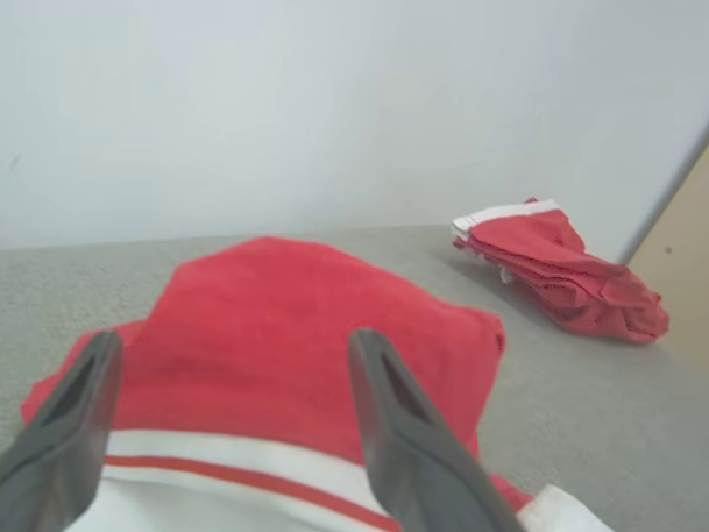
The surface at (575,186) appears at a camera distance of 108.9 centimetres.
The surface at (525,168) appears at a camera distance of 95.8 centimetres.
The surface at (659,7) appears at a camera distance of 96.6 centimetres.
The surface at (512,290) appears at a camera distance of 52.9 centimetres.
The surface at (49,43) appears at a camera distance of 42.5 centimetres.
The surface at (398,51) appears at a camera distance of 67.8 centimetres.
